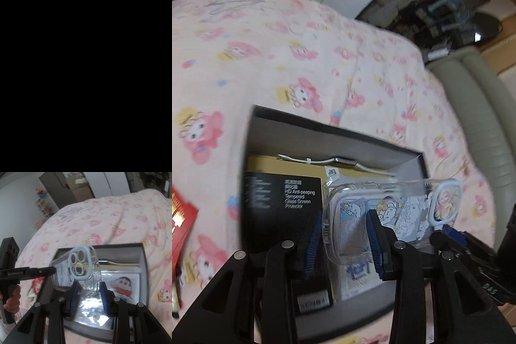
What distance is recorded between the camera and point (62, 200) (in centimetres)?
214.1

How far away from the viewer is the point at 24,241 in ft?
5.55

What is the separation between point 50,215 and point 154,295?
2.78 meters

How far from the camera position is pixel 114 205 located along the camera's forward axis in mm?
584

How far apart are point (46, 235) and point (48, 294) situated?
1.760 ft

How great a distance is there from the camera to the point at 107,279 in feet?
0.75

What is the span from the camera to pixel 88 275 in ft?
0.37

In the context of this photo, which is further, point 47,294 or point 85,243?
point 85,243

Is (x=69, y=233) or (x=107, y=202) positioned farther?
(x=107, y=202)

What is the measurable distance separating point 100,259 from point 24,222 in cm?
239.7

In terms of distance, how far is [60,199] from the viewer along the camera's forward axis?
2126 millimetres

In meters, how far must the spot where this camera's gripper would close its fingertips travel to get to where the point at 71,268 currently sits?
0.04

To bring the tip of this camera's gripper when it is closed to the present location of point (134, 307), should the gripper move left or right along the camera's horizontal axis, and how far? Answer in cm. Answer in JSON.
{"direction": "right", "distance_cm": 4.3}

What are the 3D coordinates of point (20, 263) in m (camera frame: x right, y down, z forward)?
(-0.676, 0.040, 0.643)

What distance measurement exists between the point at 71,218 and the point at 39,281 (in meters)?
0.63

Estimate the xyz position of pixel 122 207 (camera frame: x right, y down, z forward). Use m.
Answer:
(0.279, -0.398, 0.503)

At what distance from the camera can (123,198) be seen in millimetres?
626

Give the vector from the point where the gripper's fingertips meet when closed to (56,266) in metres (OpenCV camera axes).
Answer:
(-0.074, -0.026, 0.052)

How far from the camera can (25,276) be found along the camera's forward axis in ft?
0.35

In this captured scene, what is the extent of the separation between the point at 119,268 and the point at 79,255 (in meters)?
0.17

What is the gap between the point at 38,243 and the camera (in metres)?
0.63

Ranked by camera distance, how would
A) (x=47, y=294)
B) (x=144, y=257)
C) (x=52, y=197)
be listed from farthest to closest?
(x=52, y=197) > (x=47, y=294) > (x=144, y=257)

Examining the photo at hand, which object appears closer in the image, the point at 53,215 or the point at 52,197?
the point at 53,215

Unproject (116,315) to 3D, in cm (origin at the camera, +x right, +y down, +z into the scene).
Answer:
(2.7, 5.2, 5.7)

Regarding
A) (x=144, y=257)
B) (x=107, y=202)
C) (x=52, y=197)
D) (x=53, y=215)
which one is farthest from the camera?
(x=52, y=197)

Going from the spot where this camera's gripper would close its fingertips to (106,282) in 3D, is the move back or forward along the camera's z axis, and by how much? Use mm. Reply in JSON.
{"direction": "forward", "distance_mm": 99}

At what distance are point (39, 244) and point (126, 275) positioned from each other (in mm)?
653
